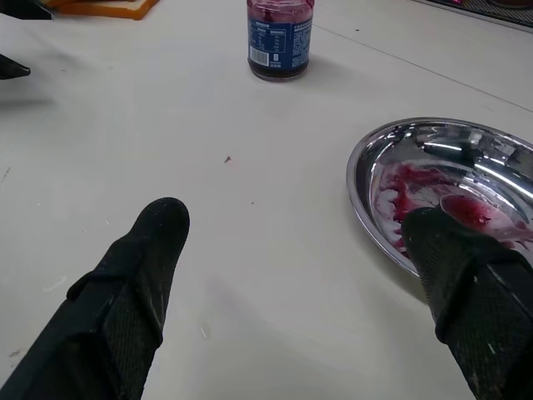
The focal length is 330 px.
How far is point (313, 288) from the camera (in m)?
0.172
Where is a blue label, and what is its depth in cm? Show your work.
Position in the image: (278, 46)
Edges: (249, 44), (309, 44)
Span in pixels = 309 − 249 = 60 px
Physical span ≈ 5.3 cm
Distance = focal length × physical span ÷ span in pixels = 330 × 5.3 ÷ 60 = 29.1 cm
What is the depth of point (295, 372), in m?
0.144
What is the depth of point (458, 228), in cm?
8.1
